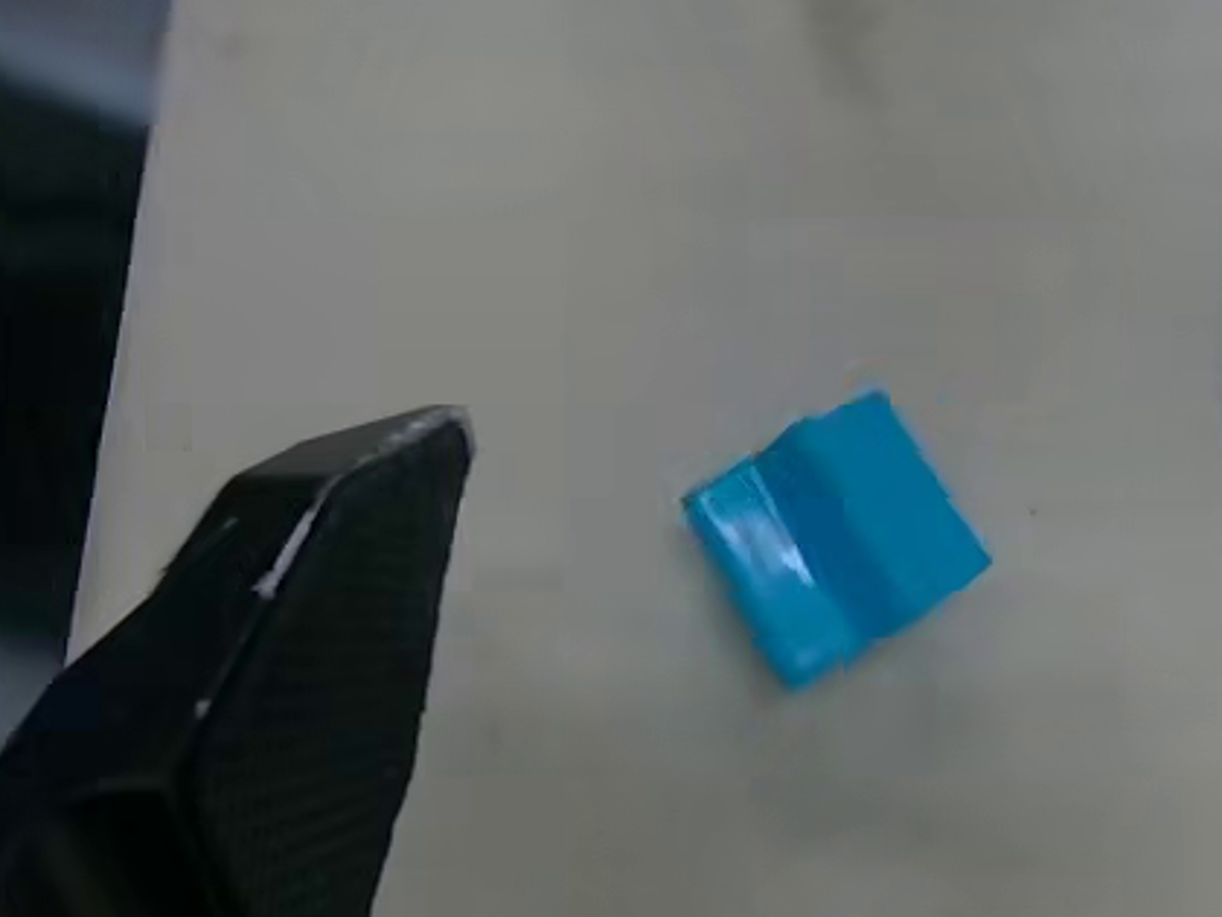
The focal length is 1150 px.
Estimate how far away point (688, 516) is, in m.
0.162
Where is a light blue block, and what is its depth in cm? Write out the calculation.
Position in the image: (839, 540)
Endpoints: (733, 601), (931, 474)
Size in pixels = sqrt((931 - 733)**2 + (601 - 474)**2) = 235 px
Actual size ~ 3.2 cm
Depth = focal length * actual size / size in pixels = 1150 * 3.2 / 235 = 15.7 cm
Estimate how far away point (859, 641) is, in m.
0.152
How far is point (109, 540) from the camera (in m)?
0.146
